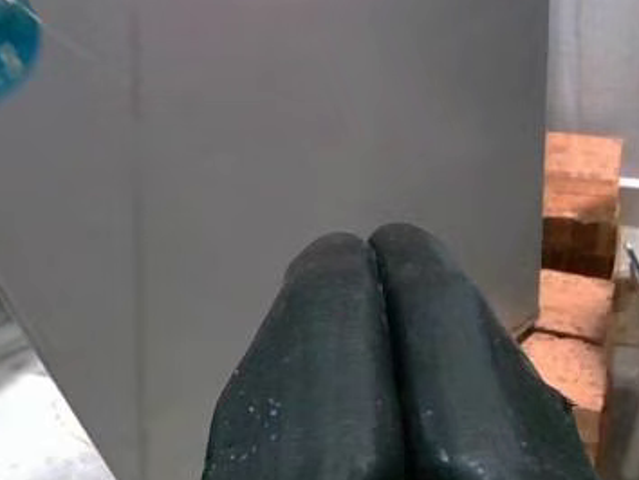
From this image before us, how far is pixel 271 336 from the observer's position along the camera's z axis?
7.0 centimetres

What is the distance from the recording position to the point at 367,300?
7.2 cm

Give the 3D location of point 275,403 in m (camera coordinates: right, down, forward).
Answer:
(-0.004, 0.014, 0.062)

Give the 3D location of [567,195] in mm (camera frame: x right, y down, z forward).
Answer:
(322, -57, 956)

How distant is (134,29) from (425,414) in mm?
337

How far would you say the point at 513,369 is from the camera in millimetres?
67

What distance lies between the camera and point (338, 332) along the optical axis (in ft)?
0.218

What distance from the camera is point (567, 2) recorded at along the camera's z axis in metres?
0.969

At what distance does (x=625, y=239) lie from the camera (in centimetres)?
113.1

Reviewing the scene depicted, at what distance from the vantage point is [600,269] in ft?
3.144

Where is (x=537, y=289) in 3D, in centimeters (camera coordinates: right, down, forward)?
(23.9, 5.5, 81.0)

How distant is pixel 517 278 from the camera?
778 millimetres

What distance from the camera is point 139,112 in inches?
14.94
